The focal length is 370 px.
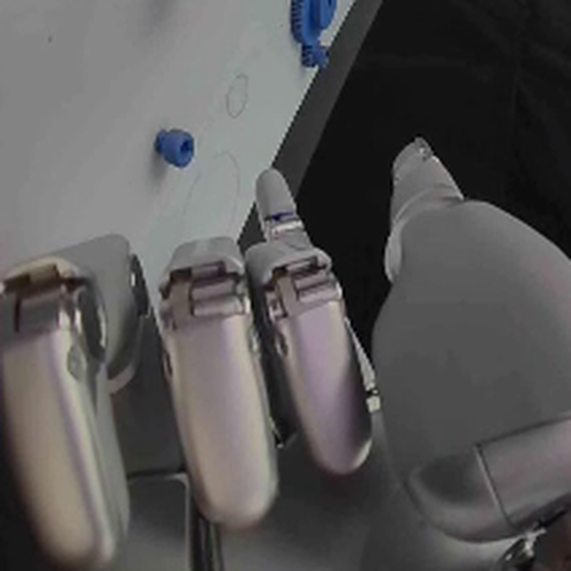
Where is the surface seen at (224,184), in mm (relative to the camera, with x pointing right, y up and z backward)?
(-43, 54, -245)

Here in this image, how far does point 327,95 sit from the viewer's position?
393 mm

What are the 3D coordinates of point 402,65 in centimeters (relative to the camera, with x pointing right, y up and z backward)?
(27.1, 42.7, -77.1)

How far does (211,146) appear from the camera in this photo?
21.3 centimetres

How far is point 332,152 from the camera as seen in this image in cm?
73.6

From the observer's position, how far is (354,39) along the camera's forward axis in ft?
1.360

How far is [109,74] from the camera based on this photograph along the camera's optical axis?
11.6cm

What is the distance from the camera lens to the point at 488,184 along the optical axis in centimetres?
68.1

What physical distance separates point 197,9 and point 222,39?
0.030m

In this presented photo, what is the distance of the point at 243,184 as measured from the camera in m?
0.270

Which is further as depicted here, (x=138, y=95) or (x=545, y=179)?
(x=545, y=179)

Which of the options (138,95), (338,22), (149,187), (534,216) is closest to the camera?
(138,95)

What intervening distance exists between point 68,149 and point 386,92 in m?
0.784

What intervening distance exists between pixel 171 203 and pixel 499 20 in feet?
3.432

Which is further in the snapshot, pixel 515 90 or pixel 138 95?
pixel 515 90

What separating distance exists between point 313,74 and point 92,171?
0.838 feet

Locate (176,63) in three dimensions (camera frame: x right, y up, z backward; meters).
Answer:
(-0.052, 0.075, -0.148)

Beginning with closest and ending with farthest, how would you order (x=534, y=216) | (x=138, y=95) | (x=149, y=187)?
1. (x=138, y=95)
2. (x=149, y=187)
3. (x=534, y=216)

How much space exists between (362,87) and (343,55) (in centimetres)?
41.1

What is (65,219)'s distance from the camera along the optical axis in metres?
0.121

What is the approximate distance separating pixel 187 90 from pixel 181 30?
2.5 centimetres

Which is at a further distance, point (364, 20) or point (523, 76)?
point (523, 76)

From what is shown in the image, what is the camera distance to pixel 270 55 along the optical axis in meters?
0.236
